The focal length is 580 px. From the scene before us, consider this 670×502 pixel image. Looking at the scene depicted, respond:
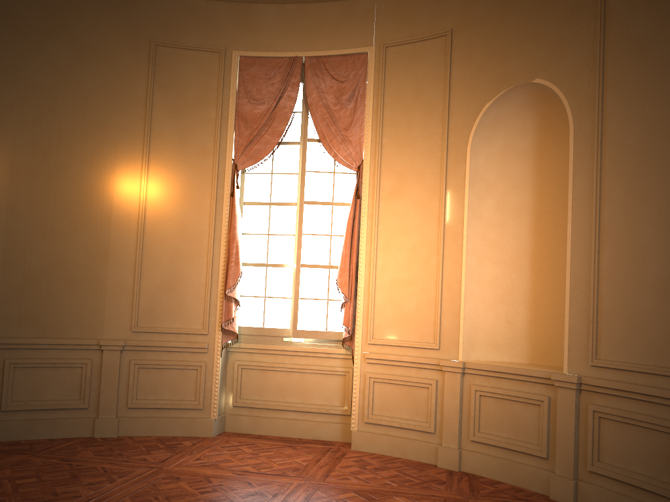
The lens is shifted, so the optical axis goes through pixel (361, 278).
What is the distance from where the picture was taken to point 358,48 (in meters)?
5.54

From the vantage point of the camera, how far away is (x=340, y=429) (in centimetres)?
557

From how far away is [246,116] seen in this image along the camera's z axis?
568cm

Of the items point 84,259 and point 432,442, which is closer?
point 432,442

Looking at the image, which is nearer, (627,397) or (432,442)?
(627,397)

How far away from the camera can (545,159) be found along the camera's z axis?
4.94 m

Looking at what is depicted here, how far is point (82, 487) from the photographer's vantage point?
389 centimetres

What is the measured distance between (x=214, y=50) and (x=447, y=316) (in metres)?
3.45

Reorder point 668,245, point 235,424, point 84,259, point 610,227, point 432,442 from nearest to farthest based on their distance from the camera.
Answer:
1. point 668,245
2. point 610,227
3. point 432,442
4. point 84,259
5. point 235,424

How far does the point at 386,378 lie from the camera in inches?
204

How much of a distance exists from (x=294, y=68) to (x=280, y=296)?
2251 millimetres

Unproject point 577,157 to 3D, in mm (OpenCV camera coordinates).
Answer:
(1564, -875, 4208)

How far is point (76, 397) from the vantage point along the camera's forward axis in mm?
5285

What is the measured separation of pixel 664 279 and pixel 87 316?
4.74 meters

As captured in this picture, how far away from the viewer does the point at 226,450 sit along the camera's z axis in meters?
5.06

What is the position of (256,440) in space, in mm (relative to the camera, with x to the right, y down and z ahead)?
(-990, 1534, 5473)

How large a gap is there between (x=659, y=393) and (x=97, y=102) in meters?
5.23

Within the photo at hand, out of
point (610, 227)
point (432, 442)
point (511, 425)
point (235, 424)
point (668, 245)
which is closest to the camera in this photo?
point (668, 245)

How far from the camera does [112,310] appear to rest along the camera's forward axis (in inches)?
213

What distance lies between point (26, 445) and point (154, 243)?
204cm

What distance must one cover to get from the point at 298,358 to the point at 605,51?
3.72 meters

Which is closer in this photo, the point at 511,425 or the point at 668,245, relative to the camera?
the point at 668,245

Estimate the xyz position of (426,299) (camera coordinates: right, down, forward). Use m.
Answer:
(0.56, 0.19, 5.07)
